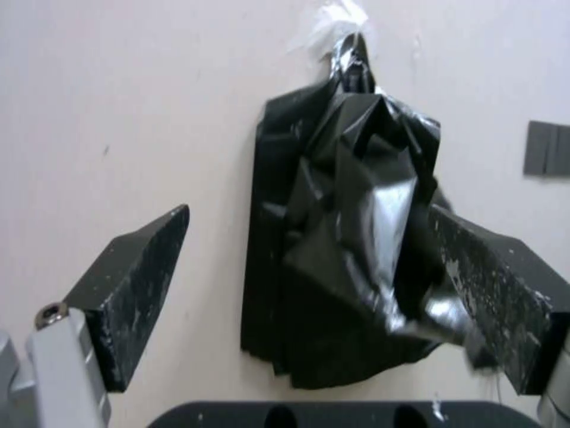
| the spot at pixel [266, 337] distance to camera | 48cm. |
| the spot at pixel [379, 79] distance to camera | 50cm. |
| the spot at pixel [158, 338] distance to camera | 47cm. |
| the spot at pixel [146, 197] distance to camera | 44cm. |
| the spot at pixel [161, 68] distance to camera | 42cm. |
